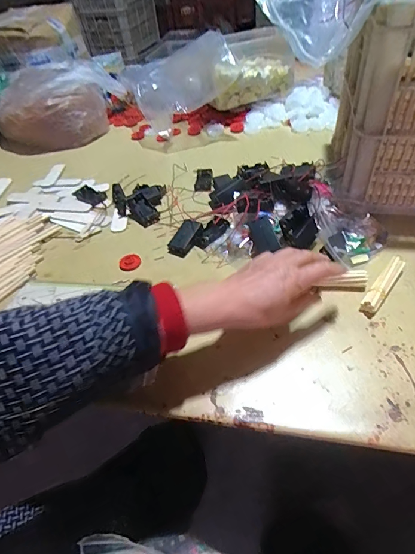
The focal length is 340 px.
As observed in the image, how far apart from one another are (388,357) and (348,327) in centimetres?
5.7

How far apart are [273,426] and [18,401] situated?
0.23m

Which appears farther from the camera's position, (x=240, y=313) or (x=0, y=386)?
(x=240, y=313)

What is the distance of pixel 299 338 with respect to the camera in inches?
16.17

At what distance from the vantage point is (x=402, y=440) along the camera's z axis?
0.31 m

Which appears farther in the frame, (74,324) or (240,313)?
(240,313)

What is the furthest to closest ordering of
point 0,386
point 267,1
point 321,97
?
point 321,97
point 267,1
point 0,386

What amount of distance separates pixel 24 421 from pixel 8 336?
72 millimetres

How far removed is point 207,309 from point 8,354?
17.2 cm

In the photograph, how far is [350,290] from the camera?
0.45 m

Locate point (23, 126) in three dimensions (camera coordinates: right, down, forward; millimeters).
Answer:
(-417, -336, 836)

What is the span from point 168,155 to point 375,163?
435 millimetres

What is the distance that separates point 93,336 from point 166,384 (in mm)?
134

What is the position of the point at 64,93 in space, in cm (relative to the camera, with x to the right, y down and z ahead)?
(-31.1, -39.5, 80.5)

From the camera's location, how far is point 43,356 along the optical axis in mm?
281

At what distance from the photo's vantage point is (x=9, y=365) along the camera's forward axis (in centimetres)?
27.4

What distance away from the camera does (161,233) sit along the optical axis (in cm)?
57.8

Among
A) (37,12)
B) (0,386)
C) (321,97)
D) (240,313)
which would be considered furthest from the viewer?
(37,12)

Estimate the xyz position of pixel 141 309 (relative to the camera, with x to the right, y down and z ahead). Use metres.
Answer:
(-0.059, 0.031, 0.311)

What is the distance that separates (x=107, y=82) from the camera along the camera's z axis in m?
0.91

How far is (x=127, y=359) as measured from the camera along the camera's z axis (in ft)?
0.99

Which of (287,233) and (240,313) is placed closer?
(240,313)

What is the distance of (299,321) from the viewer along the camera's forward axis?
42.2 cm
